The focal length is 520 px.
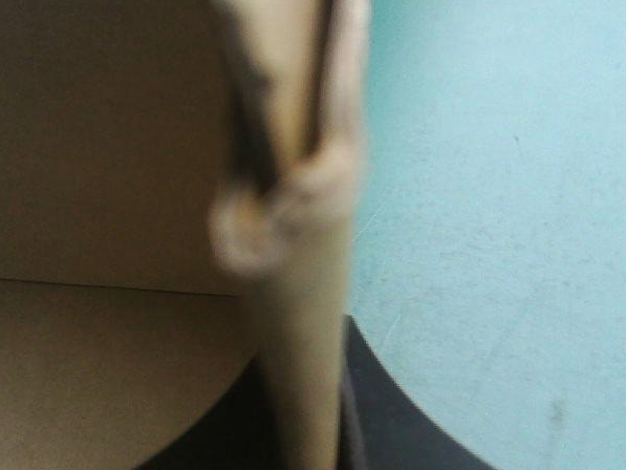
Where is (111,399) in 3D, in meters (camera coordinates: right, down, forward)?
(-0.085, 0.069, 0.222)

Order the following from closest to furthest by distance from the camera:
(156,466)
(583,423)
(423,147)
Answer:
(156,466) → (583,423) → (423,147)

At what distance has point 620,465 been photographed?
0.202m

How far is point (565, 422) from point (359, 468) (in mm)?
179

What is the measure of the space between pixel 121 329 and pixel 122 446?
0.164 feet

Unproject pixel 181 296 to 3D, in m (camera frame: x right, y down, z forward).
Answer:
(-0.062, 0.029, 0.246)

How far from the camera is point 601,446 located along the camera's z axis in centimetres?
20.6

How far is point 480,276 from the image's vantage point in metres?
0.248

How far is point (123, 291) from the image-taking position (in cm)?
25.1

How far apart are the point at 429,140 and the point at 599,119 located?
93mm

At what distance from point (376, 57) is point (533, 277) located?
17.1 cm

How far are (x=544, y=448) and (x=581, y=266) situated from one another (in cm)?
8.5

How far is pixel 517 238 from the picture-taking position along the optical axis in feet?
0.839

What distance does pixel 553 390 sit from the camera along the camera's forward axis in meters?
0.218

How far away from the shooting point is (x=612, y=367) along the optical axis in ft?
0.723

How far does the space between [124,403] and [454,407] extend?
0.450 feet

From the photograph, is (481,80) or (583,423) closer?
(583,423)

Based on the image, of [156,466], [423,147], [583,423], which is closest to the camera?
[156,466]

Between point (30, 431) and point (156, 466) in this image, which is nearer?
point (156, 466)

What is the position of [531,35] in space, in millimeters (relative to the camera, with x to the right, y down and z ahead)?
(139, -127, 330)

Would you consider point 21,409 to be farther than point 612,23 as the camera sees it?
No

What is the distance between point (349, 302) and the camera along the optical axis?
246 mm

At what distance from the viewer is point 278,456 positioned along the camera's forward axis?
69mm
